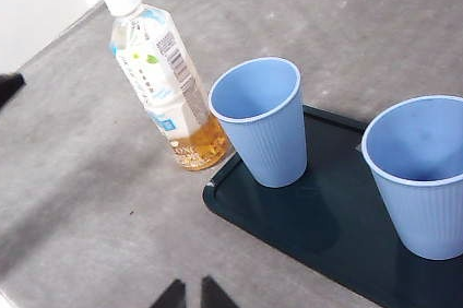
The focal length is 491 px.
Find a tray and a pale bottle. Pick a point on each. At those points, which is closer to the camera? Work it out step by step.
Tray: at (324, 233), depth ≈ 43.5 cm
Pale bottle: at (161, 81), depth ≈ 47.9 cm
Comparison: 43.5 < 47.9
Closer to the camera: tray
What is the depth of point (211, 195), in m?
0.513
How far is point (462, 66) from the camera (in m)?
0.503
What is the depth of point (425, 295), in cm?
36.8
